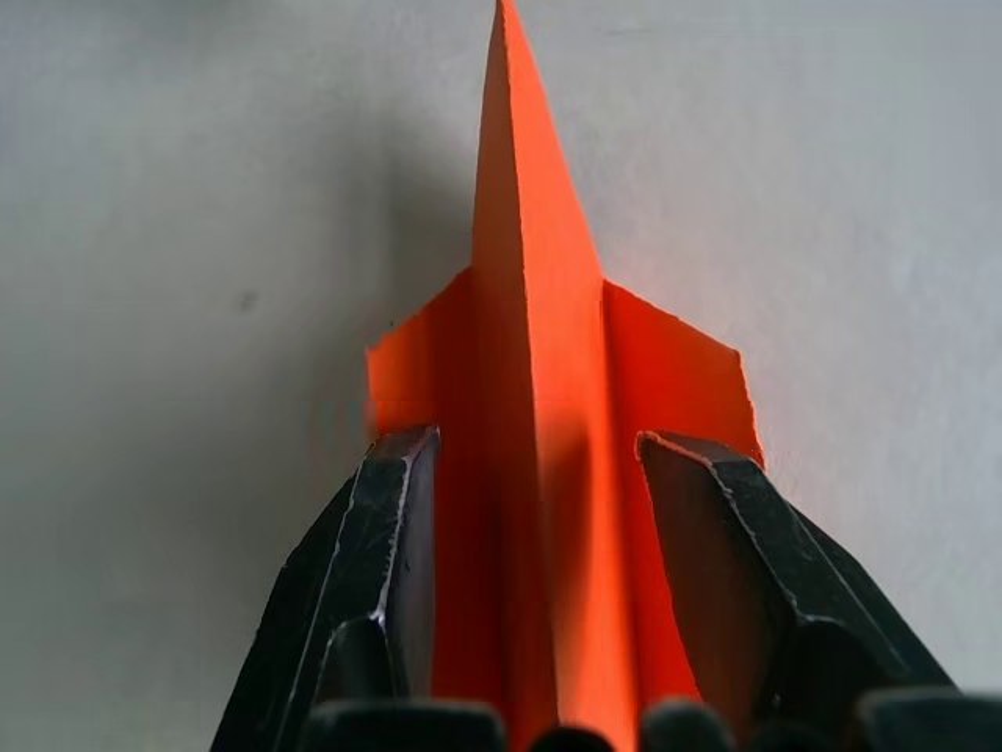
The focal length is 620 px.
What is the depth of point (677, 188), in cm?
15.5
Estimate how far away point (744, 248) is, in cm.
15.1
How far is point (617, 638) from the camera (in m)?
0.099
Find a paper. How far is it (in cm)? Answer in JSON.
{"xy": [540, 367], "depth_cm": 9.5}
